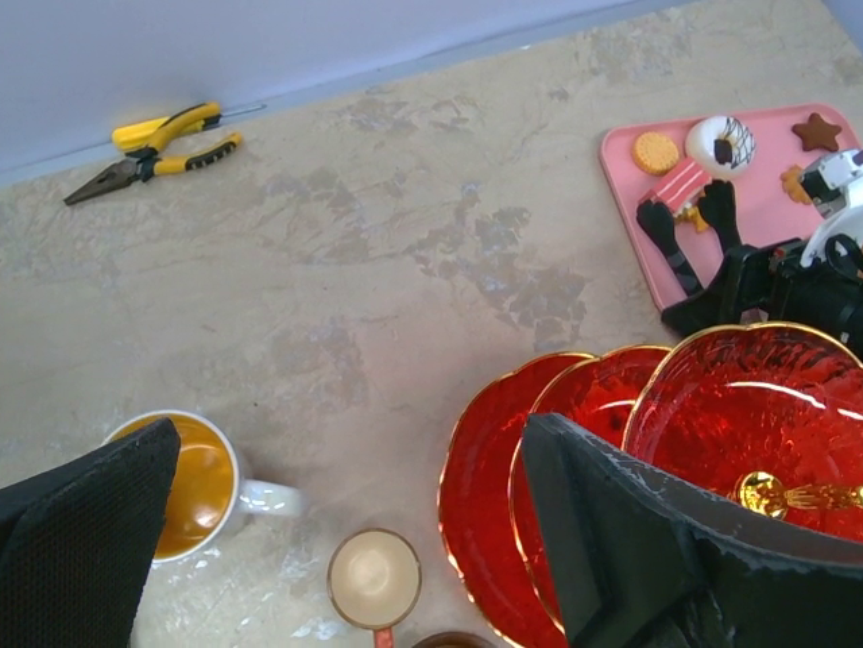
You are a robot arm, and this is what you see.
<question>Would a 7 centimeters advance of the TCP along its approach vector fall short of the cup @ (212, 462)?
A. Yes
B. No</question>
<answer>A</answer>
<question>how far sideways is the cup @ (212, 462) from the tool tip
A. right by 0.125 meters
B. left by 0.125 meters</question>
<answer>B</answer>
